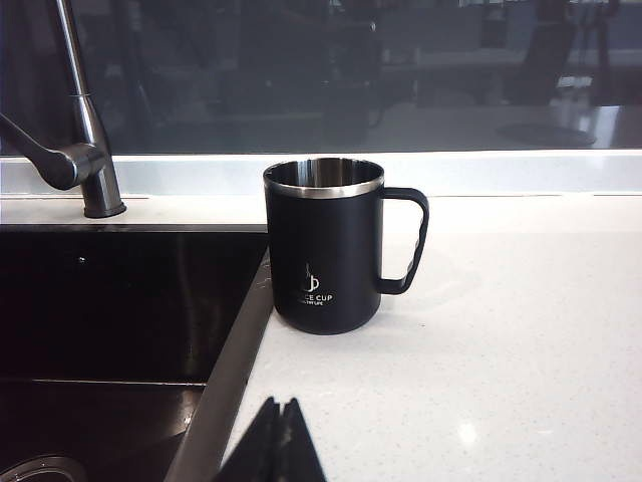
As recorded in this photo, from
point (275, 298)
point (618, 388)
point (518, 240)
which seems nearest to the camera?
point (618, 388)

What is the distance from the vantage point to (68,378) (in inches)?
22.60

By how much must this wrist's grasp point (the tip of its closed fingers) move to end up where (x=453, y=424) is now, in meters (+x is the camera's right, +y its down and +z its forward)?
(0.077, 0.062, 0.151)

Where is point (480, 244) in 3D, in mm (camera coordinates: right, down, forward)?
(155, 5, 459)

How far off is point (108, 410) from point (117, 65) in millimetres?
419

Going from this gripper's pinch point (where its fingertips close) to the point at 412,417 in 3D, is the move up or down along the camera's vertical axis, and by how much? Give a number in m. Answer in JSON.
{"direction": "down", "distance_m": 0.060}

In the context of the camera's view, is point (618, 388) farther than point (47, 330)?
No

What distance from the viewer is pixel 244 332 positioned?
32.1 cm

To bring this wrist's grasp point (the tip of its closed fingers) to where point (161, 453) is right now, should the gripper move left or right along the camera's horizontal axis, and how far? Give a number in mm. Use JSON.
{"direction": "left", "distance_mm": 160}

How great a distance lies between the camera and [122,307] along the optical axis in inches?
20.98

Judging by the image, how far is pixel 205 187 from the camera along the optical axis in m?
0.62

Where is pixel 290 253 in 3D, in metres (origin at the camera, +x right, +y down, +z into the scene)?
(-0.024, 0.009, 0.303)

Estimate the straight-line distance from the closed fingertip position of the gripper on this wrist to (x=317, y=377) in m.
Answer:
0.19

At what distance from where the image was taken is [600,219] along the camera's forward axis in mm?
515

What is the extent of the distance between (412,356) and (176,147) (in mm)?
461

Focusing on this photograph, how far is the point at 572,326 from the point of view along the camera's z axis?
0.33 metres

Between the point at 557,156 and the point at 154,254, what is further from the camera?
the point at 557,156

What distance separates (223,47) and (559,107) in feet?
1.41

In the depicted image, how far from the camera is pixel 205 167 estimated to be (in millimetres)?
609

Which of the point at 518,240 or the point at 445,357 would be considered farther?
the point at 518,240

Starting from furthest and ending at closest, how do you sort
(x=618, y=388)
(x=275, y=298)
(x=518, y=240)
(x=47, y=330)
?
(x=47, y=330), (x=518, y=240), (x=275, y=298), (x=618, y=388)

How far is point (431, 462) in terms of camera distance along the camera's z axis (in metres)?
0.23

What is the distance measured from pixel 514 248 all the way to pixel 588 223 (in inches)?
4.69

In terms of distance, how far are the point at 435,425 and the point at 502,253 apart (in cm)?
23.9

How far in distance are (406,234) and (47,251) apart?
39.9 centimetres

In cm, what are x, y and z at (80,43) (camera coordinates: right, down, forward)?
(-30.6, -24.4, 57.0)

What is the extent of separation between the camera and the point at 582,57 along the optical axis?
0.56m
